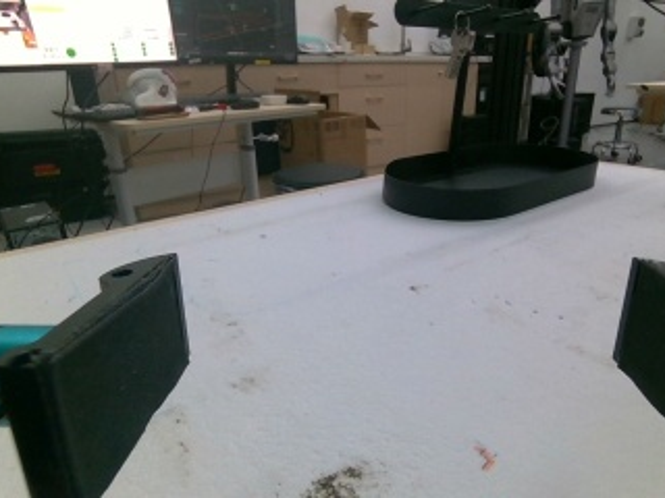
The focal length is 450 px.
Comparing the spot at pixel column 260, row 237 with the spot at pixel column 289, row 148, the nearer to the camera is the spot at pixel column 260, row 237.
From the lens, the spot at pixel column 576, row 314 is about 0.26 meters away.
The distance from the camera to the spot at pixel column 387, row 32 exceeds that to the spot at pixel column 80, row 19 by 1.68 meters.
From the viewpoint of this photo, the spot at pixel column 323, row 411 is 0.19 meters away.
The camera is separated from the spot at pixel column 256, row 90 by 2.43 meters.
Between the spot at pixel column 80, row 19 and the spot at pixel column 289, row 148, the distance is 1.16 meters.
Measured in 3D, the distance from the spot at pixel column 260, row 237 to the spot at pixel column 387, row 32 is 3.17 meters.
